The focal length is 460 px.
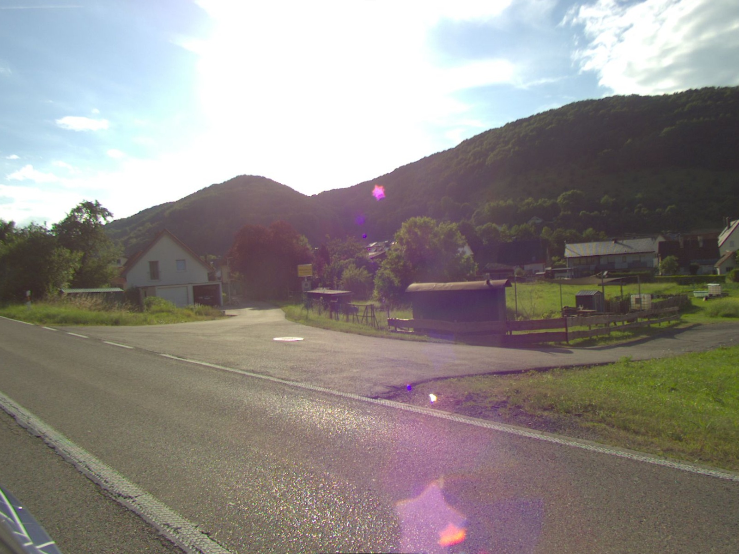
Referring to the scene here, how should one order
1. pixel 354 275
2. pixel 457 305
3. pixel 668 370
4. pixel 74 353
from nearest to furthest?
pixel 668 370 < pixel 74 353 < pixel 457 305 < pixel 354 275

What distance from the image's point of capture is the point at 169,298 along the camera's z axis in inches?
1658

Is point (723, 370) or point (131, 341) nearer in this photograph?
point (723, 370)

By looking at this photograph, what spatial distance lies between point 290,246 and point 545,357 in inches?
1914

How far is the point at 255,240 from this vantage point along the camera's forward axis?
59.2 metres

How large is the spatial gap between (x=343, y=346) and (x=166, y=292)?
35.0m

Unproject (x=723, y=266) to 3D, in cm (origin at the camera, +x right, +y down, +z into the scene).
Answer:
(5808, -176, 7517)

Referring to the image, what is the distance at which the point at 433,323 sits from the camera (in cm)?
1647

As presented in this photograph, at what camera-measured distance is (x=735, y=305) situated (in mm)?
31237

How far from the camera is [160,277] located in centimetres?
5097

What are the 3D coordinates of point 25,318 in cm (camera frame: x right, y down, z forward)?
(-1391, 164, 1877)

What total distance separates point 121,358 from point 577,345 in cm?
1346

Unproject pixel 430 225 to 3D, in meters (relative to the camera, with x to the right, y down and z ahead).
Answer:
(5.94, -4.91, 44.99)

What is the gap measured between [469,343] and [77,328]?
1298 centimetres

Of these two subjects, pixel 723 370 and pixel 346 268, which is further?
pixel 346 268

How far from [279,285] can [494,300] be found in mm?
40507

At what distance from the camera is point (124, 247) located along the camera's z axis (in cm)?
3733

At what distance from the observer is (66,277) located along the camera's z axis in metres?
30.0

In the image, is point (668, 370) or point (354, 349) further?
point (354, 349)

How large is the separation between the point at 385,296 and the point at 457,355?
3552cm

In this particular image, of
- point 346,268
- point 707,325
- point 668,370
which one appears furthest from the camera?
point 346,268

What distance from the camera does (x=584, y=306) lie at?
32.3m

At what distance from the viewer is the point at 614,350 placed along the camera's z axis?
14001 mm
